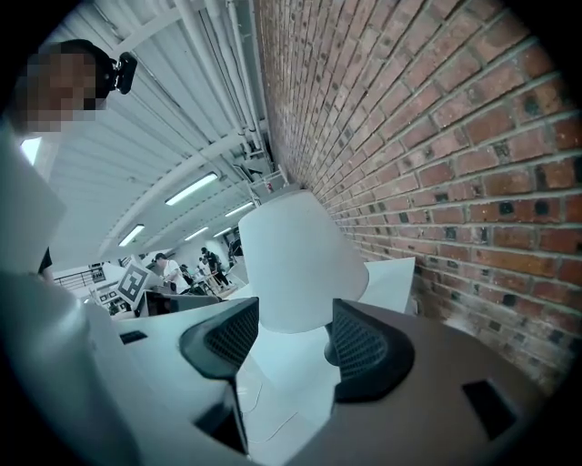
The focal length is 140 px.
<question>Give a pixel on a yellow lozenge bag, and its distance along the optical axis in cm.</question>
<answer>No yellow lozenge bag in view</answer>
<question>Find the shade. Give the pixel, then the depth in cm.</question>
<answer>(x=296, y=264), 16.7 centimetres</answer>
